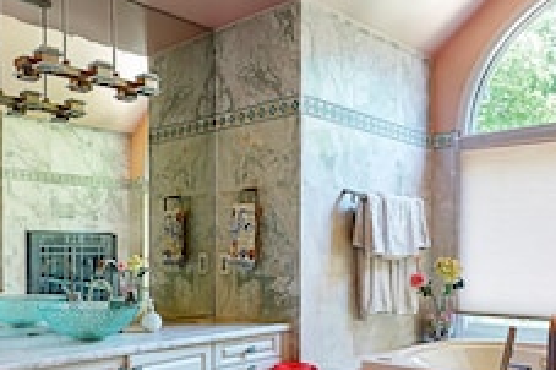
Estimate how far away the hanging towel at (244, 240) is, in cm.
315.2
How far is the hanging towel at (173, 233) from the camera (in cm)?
341.6
